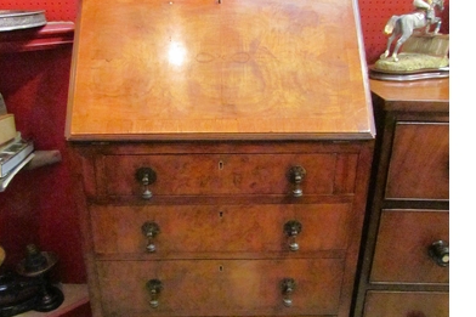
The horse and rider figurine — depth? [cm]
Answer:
112.8
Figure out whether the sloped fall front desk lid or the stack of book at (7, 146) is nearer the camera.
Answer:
sloped fall front desk lid
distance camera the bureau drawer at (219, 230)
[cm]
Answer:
104.5
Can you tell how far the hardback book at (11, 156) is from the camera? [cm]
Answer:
121.7
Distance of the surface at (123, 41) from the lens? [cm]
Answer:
103.2
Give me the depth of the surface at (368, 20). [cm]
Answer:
128.2
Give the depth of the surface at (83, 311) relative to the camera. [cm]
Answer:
145.8
